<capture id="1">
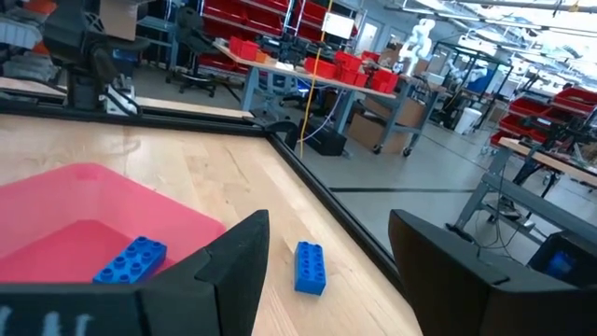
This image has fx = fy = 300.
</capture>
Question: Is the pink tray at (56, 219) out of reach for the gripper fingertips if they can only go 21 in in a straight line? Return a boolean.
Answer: False

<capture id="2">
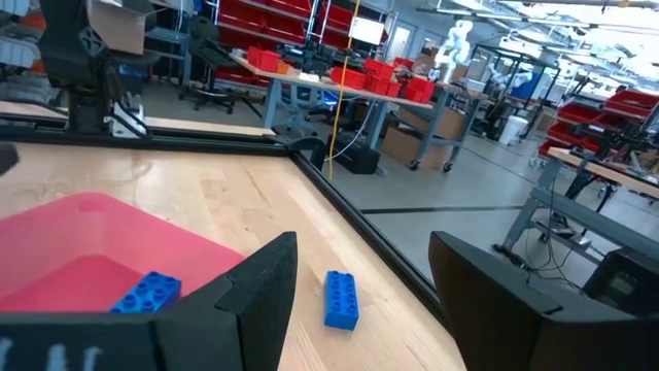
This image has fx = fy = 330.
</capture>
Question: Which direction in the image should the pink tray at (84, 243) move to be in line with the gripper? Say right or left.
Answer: Right.

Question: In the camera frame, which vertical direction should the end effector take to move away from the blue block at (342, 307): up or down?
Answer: Up.

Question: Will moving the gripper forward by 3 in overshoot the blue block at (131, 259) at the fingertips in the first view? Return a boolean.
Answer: False

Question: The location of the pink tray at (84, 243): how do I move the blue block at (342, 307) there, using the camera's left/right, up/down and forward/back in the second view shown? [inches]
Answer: Left: 10.0 in, up: 2.6 in and back: 0.5 in.

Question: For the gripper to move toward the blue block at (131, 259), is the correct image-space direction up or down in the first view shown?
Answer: Down.

